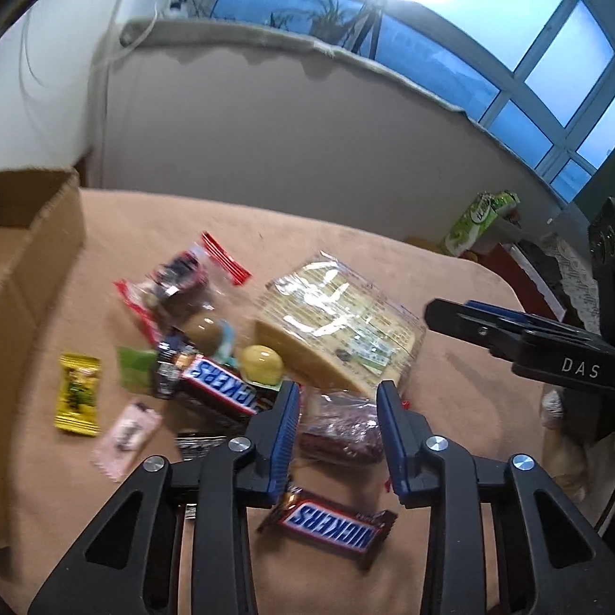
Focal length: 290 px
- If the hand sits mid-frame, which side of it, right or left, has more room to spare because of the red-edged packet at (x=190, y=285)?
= right
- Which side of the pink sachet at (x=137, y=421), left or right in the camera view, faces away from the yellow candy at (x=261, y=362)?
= left
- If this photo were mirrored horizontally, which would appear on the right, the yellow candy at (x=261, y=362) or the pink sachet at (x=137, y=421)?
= the pink sachet
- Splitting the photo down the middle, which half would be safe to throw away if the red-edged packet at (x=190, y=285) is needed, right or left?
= right
